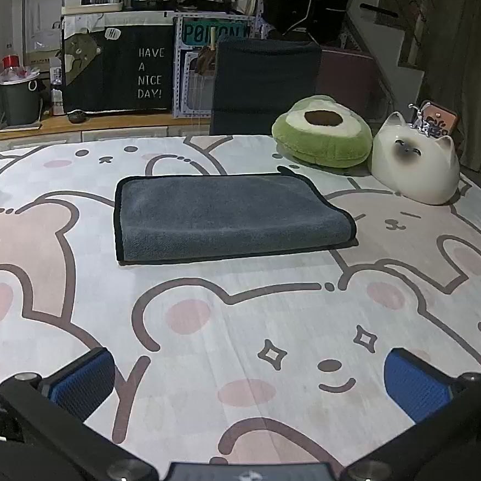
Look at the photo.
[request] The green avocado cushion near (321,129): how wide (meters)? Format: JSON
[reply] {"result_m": 0.173}
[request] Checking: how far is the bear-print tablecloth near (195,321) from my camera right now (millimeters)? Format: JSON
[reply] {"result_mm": 399}
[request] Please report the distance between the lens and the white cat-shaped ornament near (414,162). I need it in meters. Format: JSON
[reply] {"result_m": 0.627}
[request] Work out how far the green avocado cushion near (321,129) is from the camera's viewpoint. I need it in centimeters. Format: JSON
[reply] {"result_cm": 65.4}
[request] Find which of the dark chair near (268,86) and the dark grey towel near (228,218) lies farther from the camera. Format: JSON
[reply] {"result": "dark chair"}
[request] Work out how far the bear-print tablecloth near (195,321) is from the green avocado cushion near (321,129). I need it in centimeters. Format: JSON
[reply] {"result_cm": 41.5}
